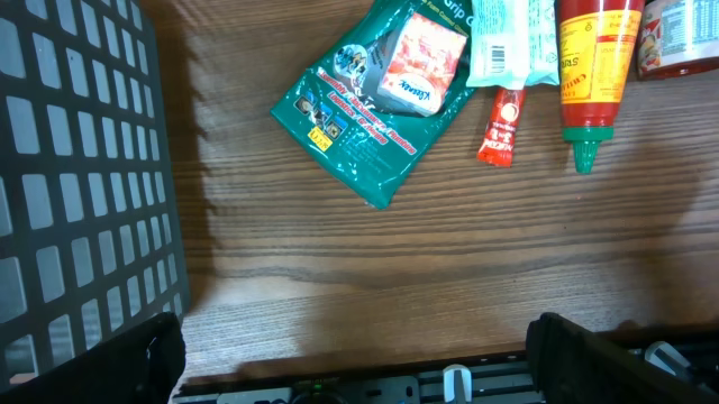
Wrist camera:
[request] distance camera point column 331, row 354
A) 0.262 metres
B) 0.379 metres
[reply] B)
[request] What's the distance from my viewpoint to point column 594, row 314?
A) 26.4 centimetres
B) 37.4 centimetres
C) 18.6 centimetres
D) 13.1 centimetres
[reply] B)
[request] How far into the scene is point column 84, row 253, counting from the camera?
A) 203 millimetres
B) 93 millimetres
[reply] A)
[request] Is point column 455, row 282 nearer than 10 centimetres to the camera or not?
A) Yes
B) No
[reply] B)
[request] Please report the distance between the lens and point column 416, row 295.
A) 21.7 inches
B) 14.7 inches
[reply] B)
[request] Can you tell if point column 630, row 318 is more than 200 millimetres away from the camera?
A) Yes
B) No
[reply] A)
